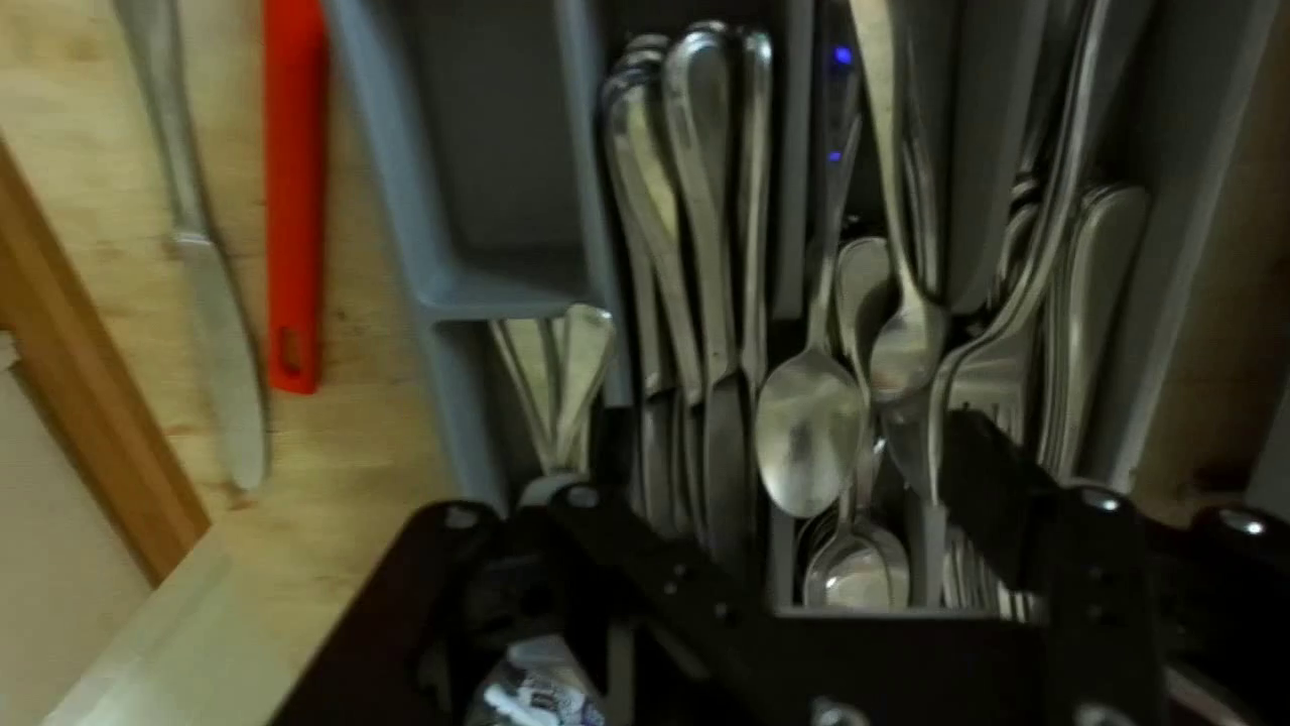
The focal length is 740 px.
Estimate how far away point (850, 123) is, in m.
0.243
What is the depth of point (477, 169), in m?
0.270
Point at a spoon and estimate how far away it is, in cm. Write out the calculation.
Pixel: (812, 399)
Edge pixels: (792, 515), (859, 113)
Size in the image = √((859 − 792)² + (515 − 113)²) = 408 px
True size ≈ 15.1 cm
Depth = focal length × true size ÷ size in the image = 740 × 15.1 ÷ 408 = 27.4 cm
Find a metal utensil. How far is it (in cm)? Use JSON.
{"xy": [248, 440], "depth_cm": 34.4}
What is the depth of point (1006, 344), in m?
0.261
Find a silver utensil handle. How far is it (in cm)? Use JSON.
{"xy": [158, 67], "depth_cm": 25.8}
